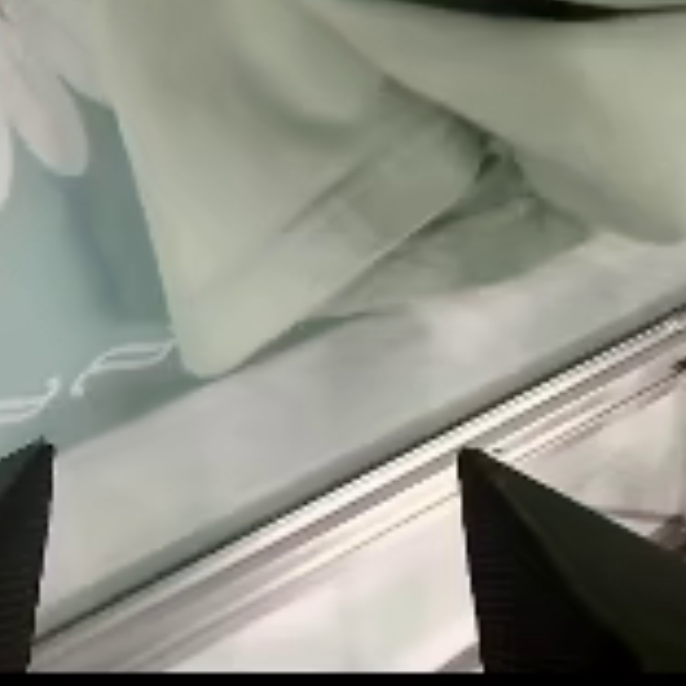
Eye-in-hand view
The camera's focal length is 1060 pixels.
Operator: If you stretched a string from the spot at pixel x=28, y=94 straight to the spot at pixel x=235, y=213, how long would it be, in inches? Digits only.
Robot: 2.4
Operator: Of the two, the spot at pixel x=28, y=94 and the spot at pixel x=235, y=213, which one is farther back?
Robot: spot at pixel x=235, y=213
Operator: Can you measure the spot at pixel x=349, y=138 to the spot at pixel x=332, y=644, in inches? Digits only.
Robot: 7.2
